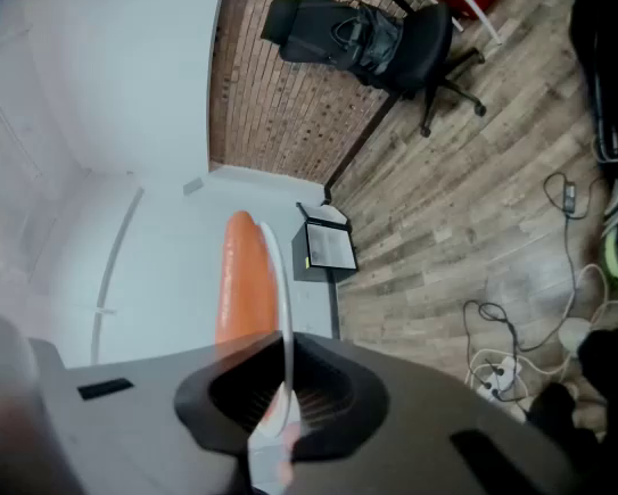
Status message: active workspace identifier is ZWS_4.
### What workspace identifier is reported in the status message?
ZWS_4

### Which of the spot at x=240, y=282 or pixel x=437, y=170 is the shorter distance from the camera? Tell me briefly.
That's the spot at x=240, y=282.

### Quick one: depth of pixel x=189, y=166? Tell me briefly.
About 1.33 m from the camera.

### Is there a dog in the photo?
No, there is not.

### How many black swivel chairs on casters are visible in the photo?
There is one black swivel chair on casters visible.

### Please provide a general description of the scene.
The photo shows a sideways view of a room with wood-look flooring, pale walls and a section of brick wall. A gripper is in the foreground, with an orange object and a thin, curved white object at its jaws. Furniture and tangled cables can be seen beyond it.

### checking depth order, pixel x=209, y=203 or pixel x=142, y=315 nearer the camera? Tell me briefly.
The closer one is pixel x=142, y=315.

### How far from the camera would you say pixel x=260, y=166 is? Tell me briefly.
About 1.66 m.

